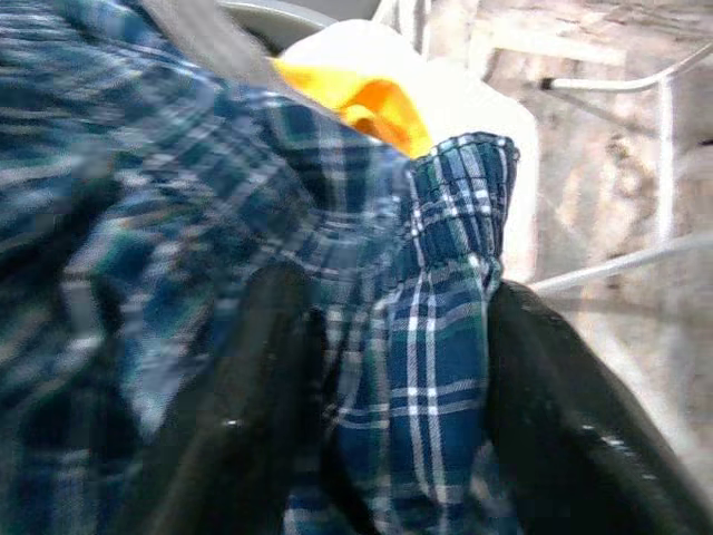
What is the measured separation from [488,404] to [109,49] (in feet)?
0.469

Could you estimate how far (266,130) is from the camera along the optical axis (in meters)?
0.132

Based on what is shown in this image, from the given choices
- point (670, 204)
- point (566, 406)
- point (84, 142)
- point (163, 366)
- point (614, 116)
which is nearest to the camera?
point (566, 406)

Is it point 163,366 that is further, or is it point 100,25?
point 100,25

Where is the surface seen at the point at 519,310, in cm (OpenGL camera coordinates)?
(2.8, -0.8, -7.9)

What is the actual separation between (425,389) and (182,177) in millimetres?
81

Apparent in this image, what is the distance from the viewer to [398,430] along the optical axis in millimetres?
83

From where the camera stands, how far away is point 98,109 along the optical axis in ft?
0.398

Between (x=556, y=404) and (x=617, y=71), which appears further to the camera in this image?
(x=617, y=71)

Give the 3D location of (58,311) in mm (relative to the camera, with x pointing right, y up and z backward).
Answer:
(-61, -9, -91)

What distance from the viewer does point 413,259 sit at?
0.322 ft

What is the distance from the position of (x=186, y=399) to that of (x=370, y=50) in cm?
24.0

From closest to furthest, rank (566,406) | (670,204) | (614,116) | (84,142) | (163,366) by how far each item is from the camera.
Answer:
1. (566,406)
2. (163,366)
3. (84,142)
4. (670,204)
5. (614,116)

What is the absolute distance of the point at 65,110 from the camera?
0.117 m

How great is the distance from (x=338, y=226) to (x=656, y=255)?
29.85 inches

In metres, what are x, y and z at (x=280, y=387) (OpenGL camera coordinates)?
(-0.012, -0.017, -0.065)

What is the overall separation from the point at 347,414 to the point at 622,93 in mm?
1190

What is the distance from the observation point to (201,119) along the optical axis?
13.0cm

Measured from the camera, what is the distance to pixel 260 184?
12.6 cm

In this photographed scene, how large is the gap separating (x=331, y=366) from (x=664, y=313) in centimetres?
91.3

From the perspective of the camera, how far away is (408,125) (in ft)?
0.676

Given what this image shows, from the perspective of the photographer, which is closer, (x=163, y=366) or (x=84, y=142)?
(x=163, y=366)

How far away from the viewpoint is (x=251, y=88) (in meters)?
0.135
